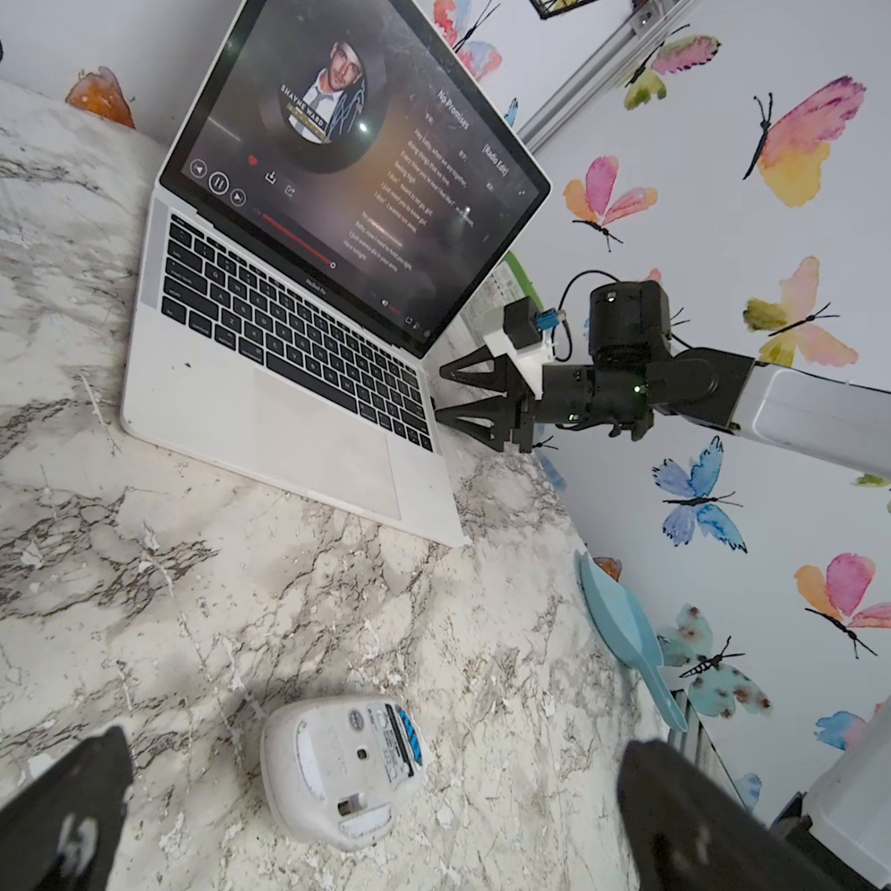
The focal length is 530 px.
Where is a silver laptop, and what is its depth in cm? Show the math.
Location: (352, 186)
Edges: (152, 199), (482, 278)
Size in the image = sqrt((482 - 152)^2 + (278 - 199)^2) = 339 px
Actual size ≈ 30.6 cm
Distance from the camera = focal length * actual size / size in the image = 530 * 30.6 / 339 = 47.8 cm
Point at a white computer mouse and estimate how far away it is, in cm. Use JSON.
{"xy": [342, 747], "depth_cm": 26.2}
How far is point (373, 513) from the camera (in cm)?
40.1
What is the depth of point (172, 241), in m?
0.384
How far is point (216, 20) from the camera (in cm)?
40.1
